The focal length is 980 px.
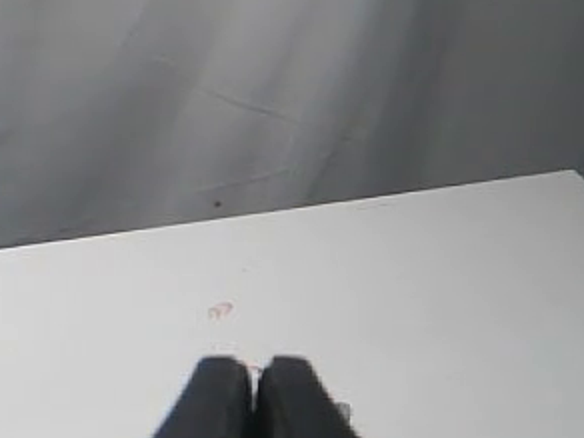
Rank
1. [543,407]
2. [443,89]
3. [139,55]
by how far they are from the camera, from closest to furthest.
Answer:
[543,407] → [139,55] → [443,89]

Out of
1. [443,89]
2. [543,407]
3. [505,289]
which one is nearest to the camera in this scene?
[543,407]

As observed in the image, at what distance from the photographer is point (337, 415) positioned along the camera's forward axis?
0.333 ft

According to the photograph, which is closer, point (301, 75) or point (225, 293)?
point (225, 293)

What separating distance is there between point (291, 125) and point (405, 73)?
119mm

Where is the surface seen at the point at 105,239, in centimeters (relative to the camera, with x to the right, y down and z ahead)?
(-12.9, 1.4, 67.5)

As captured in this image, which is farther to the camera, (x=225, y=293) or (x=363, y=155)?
(x=363, y=155)

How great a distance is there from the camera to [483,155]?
0.988m

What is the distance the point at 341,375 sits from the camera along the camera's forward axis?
0.506 metres

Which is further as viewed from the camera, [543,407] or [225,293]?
[225,293]

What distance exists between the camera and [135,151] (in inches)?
36.08

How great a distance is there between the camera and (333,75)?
92.8cm

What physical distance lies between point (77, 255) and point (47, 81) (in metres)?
0.274

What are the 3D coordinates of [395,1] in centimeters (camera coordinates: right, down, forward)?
(9.5, -20.1, 91.2)

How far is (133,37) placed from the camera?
0.875 m

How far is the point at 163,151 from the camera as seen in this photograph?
92.2cm

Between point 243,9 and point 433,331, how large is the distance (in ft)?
1.466

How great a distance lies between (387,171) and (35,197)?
1.120 feet

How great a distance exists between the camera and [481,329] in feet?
1.758

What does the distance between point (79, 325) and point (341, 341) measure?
155 mm

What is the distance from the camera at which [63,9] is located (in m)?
0.853

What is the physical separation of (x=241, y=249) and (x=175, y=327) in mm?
99

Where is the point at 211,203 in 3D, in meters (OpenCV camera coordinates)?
(-0.079, -0.016, 0.953)
